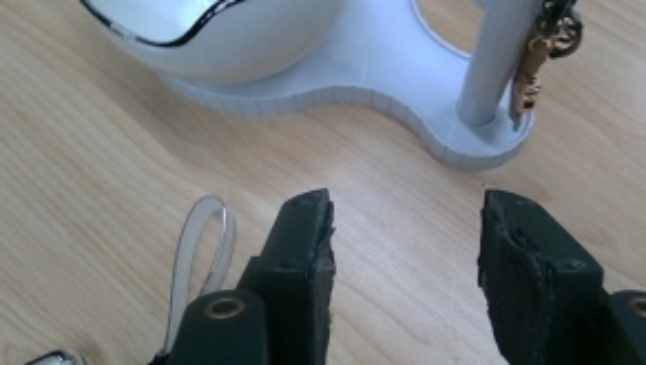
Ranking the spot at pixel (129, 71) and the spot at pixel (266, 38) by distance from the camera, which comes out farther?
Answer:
the spot at pixel (129, 71)
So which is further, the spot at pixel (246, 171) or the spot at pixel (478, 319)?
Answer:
the spot at pixel (246, 171)
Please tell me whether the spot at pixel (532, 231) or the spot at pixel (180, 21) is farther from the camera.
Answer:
the spot at pixel (180, 21)
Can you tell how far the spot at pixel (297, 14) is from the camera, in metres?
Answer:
0.201 metres
